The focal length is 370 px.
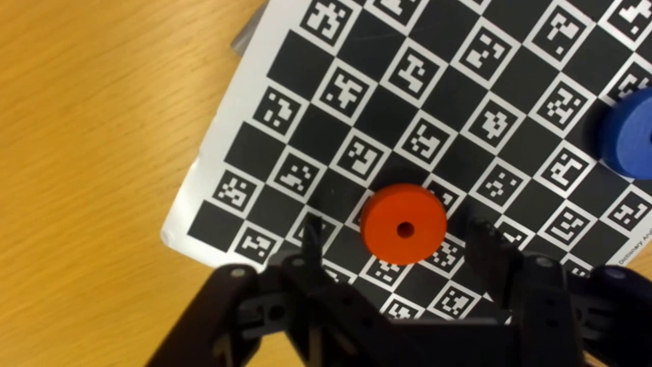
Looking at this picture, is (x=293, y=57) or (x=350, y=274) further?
(x=350, y=274)

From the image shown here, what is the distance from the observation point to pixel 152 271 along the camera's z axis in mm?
201

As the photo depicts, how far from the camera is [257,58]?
14.6 centimetres

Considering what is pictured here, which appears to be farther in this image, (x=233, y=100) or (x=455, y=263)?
(x=455, y=263)

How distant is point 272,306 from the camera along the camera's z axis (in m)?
0.11

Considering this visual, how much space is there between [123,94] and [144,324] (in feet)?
0.42

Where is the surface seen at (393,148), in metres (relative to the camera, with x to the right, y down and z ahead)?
(0.028, -0.016, 0.159)

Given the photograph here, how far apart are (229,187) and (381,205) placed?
0.217ft

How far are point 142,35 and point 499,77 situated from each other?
0.15 metres

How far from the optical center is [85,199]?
0.624 feet

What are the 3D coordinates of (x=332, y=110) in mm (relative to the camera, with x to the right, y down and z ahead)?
(2, -31, 153)

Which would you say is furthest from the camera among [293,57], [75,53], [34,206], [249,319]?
[34,206]

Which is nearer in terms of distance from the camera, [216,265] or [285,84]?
[285,84]

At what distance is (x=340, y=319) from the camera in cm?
8.8

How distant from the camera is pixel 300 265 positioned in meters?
0.12

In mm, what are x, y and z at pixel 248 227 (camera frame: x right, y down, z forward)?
(-36, 19, 171)

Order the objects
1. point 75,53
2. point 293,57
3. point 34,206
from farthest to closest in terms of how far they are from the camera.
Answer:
point 34,206 > point 75,53 > point 293,57

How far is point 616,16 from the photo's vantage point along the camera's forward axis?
0.465 ft

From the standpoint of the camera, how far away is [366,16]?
141 millimetres

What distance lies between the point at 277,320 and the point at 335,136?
3.02 inches

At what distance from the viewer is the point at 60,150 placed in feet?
0.60

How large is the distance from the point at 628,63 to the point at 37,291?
1.006 ft

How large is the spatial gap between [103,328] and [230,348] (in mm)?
164
